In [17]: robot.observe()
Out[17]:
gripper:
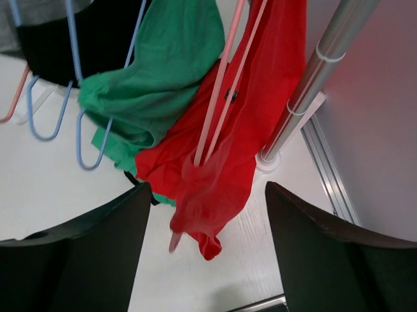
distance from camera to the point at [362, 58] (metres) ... 0.393
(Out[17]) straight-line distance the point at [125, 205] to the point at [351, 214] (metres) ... 0.532
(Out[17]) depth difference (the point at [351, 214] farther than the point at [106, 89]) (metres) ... 0.297
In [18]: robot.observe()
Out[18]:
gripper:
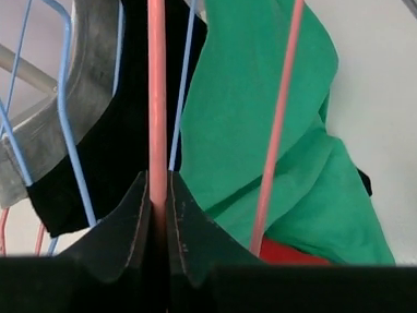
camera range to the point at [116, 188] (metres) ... 0.314
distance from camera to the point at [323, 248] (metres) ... 0.478
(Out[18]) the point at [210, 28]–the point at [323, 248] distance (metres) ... 0.273
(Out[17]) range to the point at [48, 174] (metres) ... 0.530
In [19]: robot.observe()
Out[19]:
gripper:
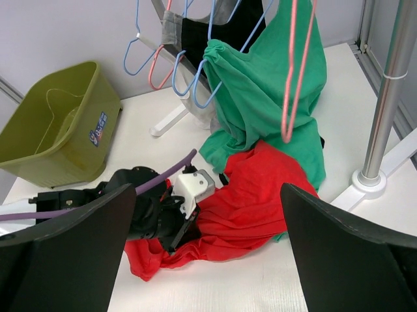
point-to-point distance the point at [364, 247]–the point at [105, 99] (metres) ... 0.822
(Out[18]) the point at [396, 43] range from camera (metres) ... 0.548
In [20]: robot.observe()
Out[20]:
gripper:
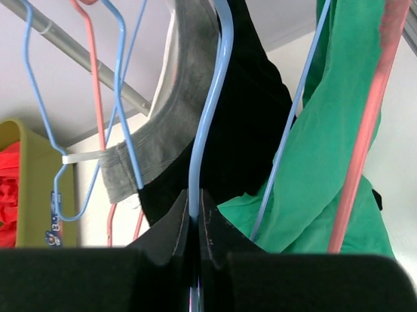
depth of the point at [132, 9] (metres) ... 0.494
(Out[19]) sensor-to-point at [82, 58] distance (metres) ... 0.828
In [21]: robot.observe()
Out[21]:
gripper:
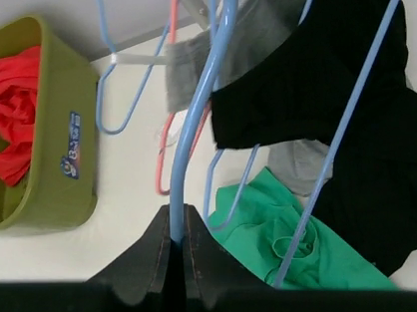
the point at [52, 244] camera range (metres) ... 0.718
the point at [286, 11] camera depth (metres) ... 0.354
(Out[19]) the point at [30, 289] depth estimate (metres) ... 0.066
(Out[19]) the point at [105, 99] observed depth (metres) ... 0.778
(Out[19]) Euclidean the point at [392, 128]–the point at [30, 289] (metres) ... 0.649
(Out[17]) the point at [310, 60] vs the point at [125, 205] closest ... point at [125, 205]
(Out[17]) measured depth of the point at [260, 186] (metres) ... 0.511
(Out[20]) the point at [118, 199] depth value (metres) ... 0.246
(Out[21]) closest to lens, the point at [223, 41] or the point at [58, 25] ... point at [223, 41]
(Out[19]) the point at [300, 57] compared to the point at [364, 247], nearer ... point at [364, 247]
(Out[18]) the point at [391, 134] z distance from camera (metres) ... 0.522
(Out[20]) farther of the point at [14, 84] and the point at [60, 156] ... point at [60, 156]
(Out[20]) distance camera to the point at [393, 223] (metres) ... 0.431
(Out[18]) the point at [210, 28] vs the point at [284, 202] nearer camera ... point at [210, 28]
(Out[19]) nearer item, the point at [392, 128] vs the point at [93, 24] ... point at [392, 128]
